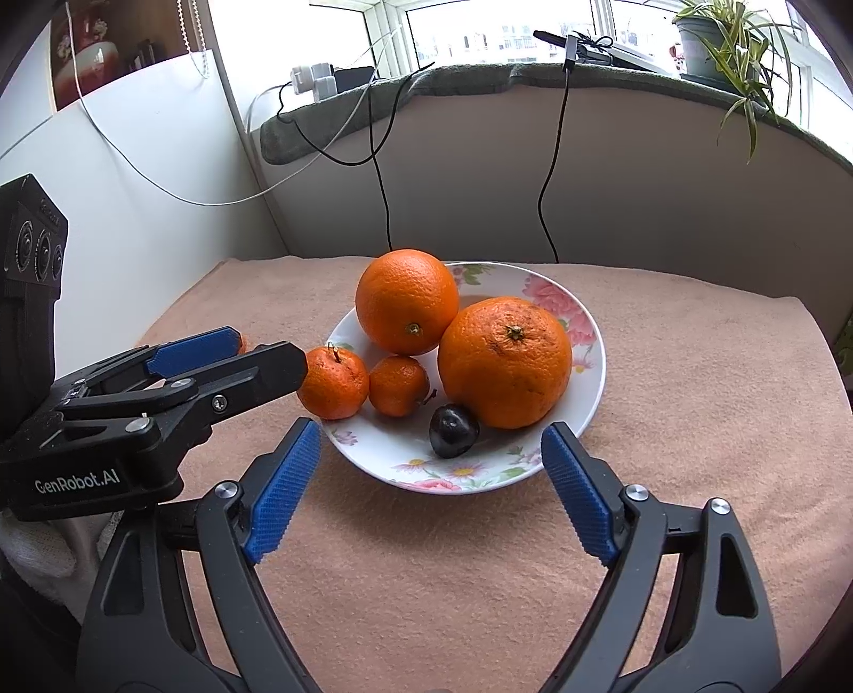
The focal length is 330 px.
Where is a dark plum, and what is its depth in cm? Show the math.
Pixel: (453, 430)
Edge pixels: (434, 413), (469, 449)
Size in the image = √((469 - 434)² + (449 - 413)²) = 50 px
Actual size ≈ 2.5 cm
Distance = focal length · actual size / size in the image = 330 · 2.5 / 50 = 16.5 cm
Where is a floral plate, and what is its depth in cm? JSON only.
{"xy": [589, 373], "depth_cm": 16.5}
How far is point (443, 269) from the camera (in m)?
0.194
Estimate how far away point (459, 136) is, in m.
0.350
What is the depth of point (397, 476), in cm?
14.4
